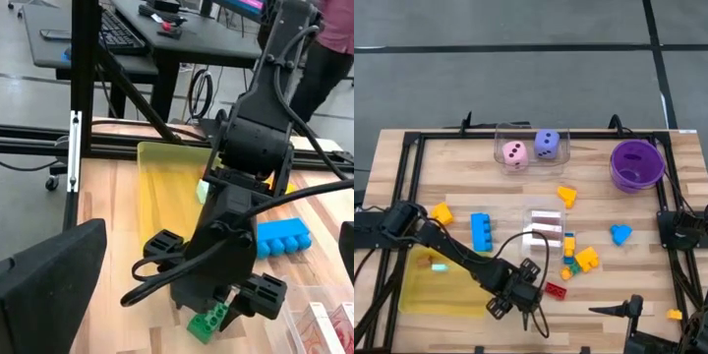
From where the picture was taken, the green brick near (x=210, y=322) is about 42.1 centimeters away.
Relative to where the jaws point in the wrist view, the green brick near (x=210, y=322) is 27.0 centimeters down.
